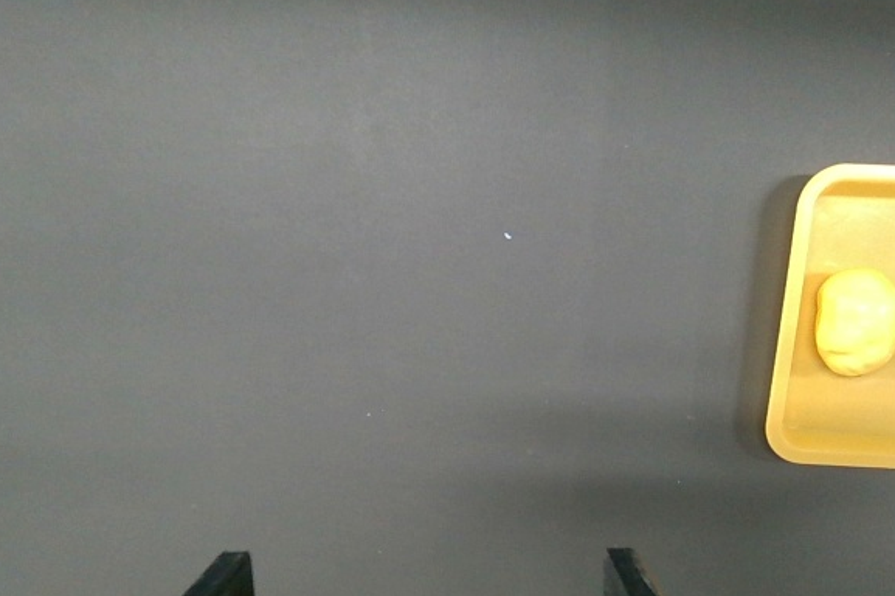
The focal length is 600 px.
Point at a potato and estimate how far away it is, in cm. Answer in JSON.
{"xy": [858, 322], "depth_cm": 49.7}
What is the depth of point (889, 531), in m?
0.59
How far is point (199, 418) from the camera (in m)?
0.59
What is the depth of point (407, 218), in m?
0.55
